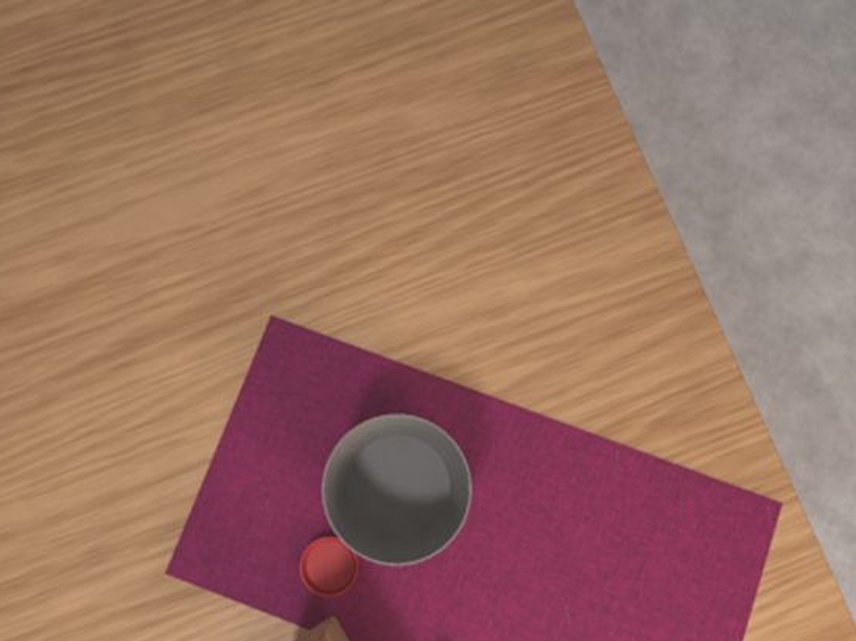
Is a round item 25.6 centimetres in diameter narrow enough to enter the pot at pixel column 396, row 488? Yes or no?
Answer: no
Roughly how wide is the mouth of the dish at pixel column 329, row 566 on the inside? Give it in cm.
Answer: 5.3 centimetres
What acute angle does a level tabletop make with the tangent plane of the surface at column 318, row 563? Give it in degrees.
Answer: 0 degrees
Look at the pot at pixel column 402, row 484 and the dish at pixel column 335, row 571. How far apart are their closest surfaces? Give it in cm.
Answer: 1.8 centimetres
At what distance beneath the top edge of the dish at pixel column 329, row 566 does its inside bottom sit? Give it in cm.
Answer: 1.0 centimetres
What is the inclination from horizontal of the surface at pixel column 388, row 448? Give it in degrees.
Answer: 0 degrees
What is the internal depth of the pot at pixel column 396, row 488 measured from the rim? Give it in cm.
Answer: 9.2 centimetres
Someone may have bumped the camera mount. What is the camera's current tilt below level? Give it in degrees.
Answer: 77 degrees
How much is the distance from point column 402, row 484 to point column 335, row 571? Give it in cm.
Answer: 10.6 centimetres
